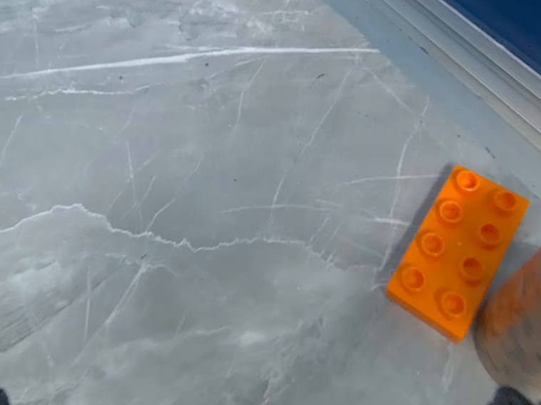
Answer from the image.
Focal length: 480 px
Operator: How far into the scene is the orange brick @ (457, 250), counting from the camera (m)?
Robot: 0.198 meters
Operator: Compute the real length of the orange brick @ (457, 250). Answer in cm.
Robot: 6.5 centimeters
